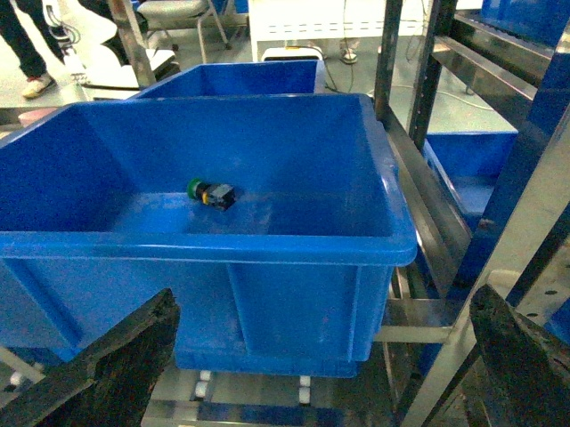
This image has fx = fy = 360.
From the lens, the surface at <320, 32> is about 2098 mm away.
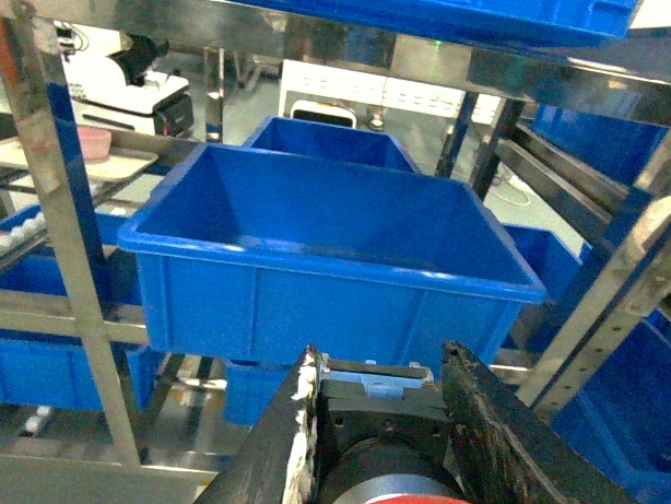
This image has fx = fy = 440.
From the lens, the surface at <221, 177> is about 794 mm away.
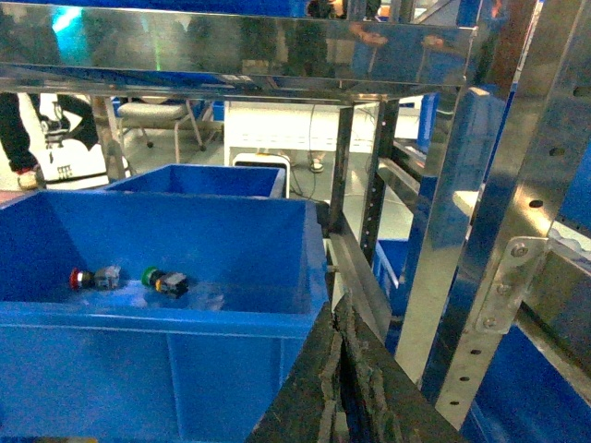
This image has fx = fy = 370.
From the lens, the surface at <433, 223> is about 318 mm away.
